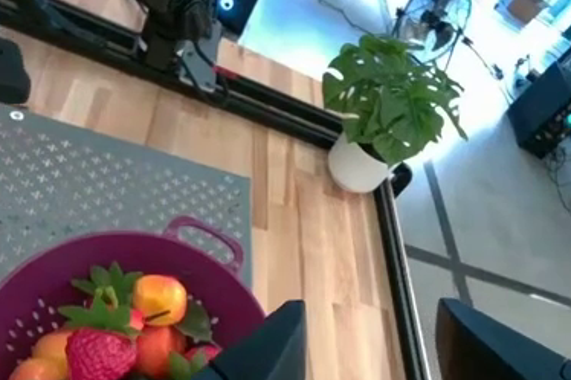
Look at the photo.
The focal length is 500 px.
How far must the jaws travel forward to reach the level of the purple colander?
A) 0.03 m B) 0.24 m C) 0.12 m D) 0.06 m
C
How far should the hand move laterally to line up with the purple colander?
A) 0.17 m left B) 0.17 m right
A
